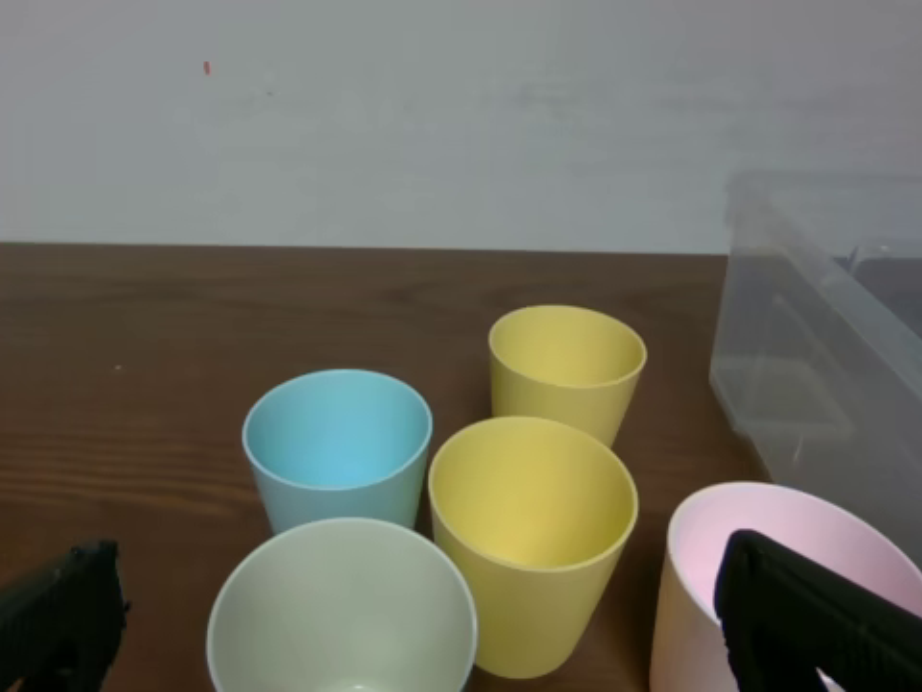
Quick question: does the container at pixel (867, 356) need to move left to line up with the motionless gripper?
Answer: Yes
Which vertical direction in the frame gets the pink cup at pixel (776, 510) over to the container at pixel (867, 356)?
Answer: Up
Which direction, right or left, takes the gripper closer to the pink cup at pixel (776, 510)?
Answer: Right
